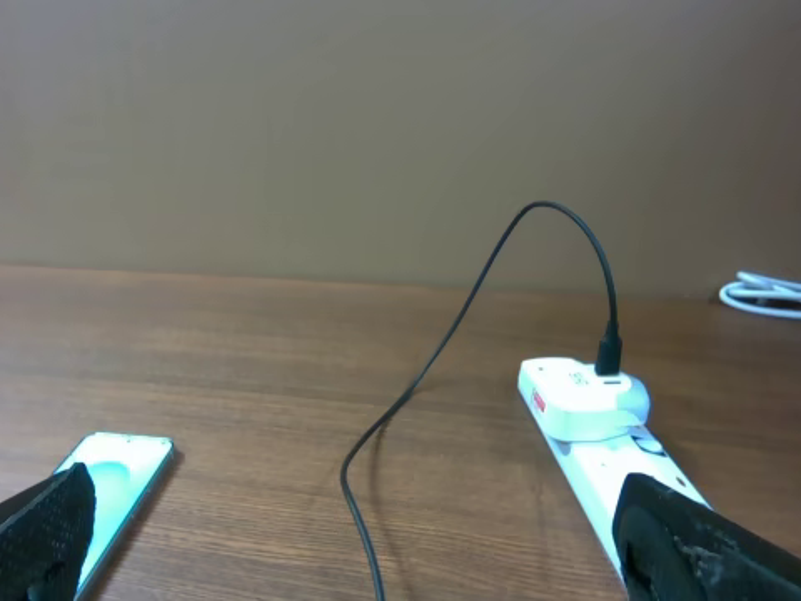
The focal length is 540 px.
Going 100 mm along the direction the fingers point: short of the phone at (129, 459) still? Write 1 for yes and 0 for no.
1

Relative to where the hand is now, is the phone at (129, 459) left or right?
left

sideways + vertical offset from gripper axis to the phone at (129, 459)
left by 152 mm, down by 176 mm

